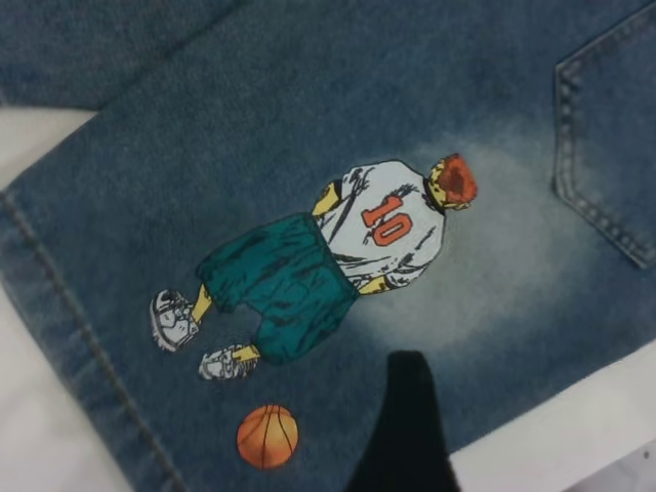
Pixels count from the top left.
The spot at pixel 433,50 and the orange ball @ 267,436 are 18.0 centimeters apart.
The z-distance from the camera to the orange ball @ 267,436 is 26.4 centimeters.
The spot at pixel 433,50 lies at roughly 27.4 centimeters from the camera.
The 3D distance between the spot at pixel 107,396 and the spot at pixel 229,49 comes to 15.2 centimeters.
